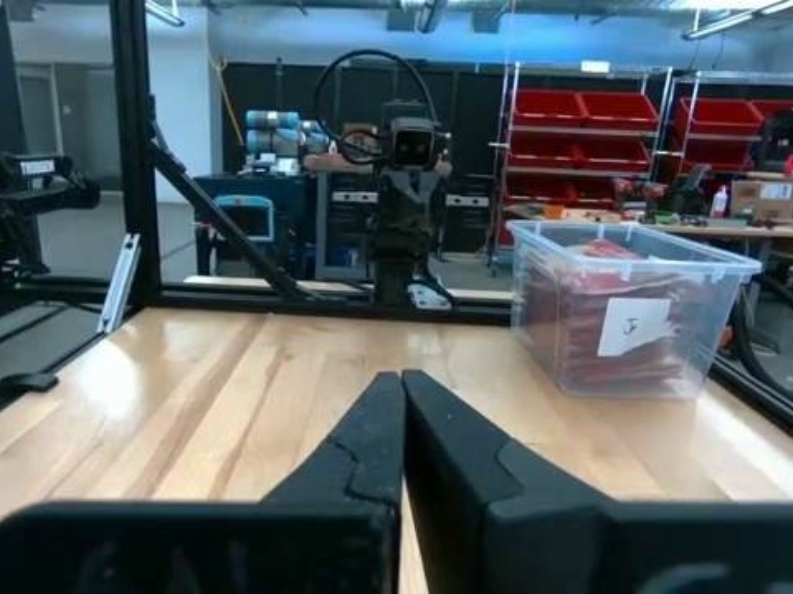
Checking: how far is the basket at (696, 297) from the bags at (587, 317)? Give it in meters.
Roughly 0.099 m.
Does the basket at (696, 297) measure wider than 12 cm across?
yes
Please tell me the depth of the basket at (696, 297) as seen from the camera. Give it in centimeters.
I'd say 50.0 cm.
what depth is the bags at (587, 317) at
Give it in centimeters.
Depth: 51.7 cm.
